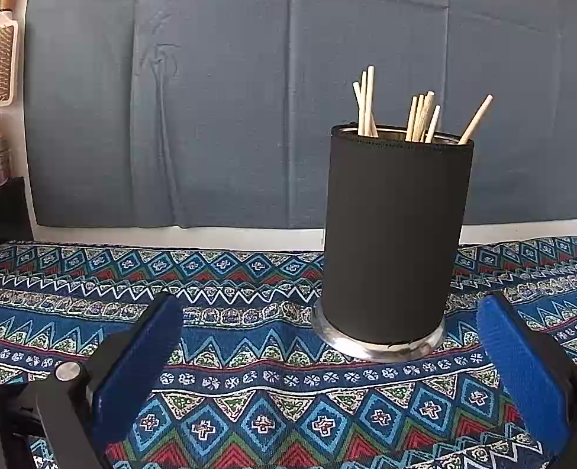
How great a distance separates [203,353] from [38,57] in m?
0.44

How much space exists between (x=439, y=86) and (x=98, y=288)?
464mm

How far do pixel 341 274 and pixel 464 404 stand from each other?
130 millimetres

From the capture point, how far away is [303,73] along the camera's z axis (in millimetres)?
401

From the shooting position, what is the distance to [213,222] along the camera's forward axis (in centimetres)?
47.4

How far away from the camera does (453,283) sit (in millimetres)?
364

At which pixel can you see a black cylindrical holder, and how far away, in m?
(395, 239), 0.230 m

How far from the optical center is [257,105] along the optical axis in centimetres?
41.4

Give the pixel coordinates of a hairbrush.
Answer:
(2,44)

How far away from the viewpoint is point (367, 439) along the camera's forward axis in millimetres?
190

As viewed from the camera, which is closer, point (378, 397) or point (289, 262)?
point (378, 397)

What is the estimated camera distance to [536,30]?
38.2 cm

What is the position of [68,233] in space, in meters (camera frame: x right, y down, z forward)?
(-0.319, 0.008, 0.459)

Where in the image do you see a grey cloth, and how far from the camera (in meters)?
(330, 14), 0.373 meters

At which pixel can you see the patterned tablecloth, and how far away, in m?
[271,429], 0.198 m

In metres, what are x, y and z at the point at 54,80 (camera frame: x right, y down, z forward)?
(-0.323, -0.192, 0.384)

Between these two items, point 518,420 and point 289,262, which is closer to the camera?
point 518,420

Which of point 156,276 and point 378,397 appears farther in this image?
point 156,276

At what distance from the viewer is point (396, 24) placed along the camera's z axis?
1.249 feet

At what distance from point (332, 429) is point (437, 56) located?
431mm

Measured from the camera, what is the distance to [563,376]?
0.197ft
